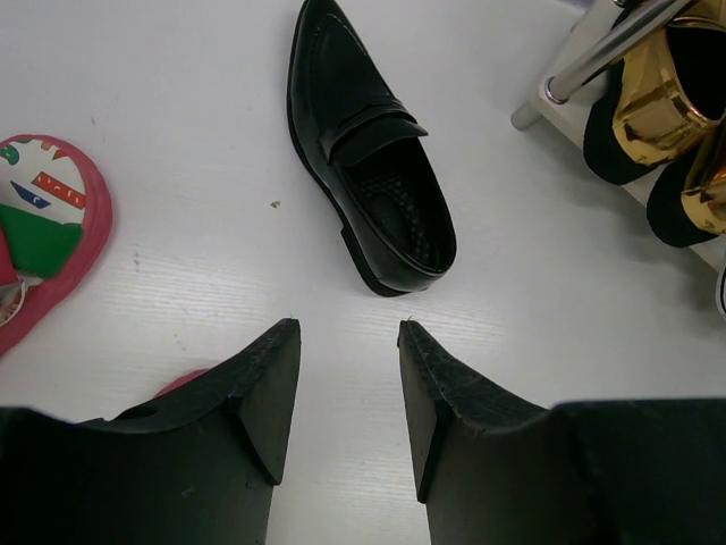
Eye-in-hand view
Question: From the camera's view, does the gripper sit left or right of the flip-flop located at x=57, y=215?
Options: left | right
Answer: right

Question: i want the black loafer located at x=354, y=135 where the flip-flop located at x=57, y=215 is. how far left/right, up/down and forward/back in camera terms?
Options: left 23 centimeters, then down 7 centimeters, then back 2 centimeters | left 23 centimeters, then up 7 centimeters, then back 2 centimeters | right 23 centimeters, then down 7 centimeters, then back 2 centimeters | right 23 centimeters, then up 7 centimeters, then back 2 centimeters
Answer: left 23 centimeters, then down 7 centimeters, then back 2 centimeters

